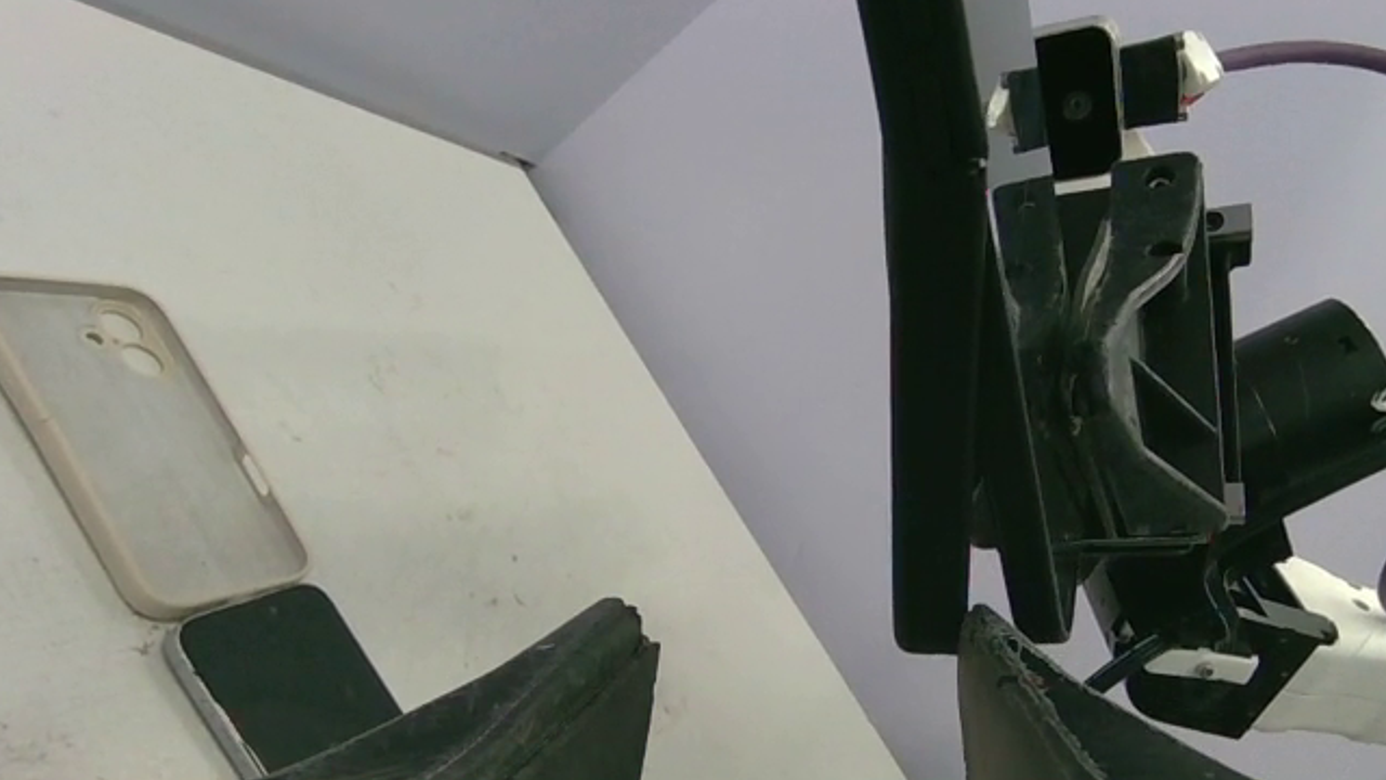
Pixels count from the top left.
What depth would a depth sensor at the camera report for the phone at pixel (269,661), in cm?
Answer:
35.9 cm
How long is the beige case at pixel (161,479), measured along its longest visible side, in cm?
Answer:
15.3 cm
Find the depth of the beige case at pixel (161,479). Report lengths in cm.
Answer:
37.0 cm
